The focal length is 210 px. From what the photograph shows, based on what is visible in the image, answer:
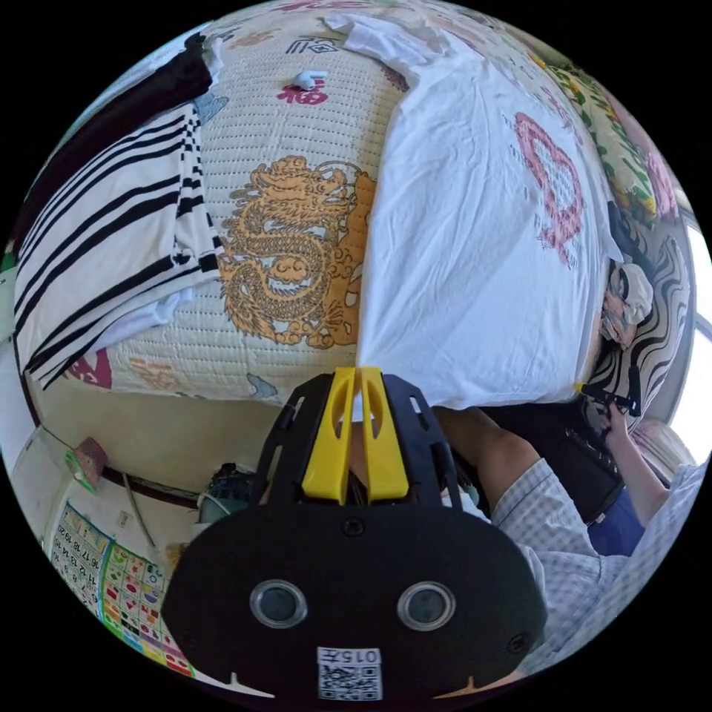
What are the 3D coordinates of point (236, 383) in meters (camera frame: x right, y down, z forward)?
(-0.101, 0.016, 0.154)

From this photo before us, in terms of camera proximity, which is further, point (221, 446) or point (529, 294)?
point (221, 446)

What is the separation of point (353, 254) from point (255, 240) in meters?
0.07

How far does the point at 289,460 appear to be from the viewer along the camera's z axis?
68 millimetres

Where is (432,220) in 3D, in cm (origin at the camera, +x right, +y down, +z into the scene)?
(6.3, -12.1, 14.4)

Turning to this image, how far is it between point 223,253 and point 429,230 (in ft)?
0.53

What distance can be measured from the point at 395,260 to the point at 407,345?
7.1cm

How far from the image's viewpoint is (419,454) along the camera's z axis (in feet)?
0.23

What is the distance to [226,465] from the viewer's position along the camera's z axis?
67.5cm

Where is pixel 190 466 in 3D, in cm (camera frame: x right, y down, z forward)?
(-71.2, 43.6, 63.8)

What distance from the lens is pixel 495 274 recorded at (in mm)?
170

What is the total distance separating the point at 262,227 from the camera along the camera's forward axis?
0.393 ft

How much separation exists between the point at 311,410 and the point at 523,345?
0.28 meters

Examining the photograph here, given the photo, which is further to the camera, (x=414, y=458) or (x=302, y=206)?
(x=302, y=206)

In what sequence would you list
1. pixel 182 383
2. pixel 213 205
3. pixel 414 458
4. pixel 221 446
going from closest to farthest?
pixel 414 458 → pixel 213 205 → pixel 182 383 → pixel 221 446

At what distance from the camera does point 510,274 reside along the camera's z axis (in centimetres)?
17.5

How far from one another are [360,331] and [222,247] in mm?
119

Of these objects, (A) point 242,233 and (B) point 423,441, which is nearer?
(B) point 423,441

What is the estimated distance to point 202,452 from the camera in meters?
0.64

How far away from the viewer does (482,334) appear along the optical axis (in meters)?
0.19

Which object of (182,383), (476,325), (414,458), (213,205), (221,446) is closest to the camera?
(414,458)

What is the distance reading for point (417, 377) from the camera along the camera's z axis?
18.8 centimetres

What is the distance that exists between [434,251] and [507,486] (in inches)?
15.64
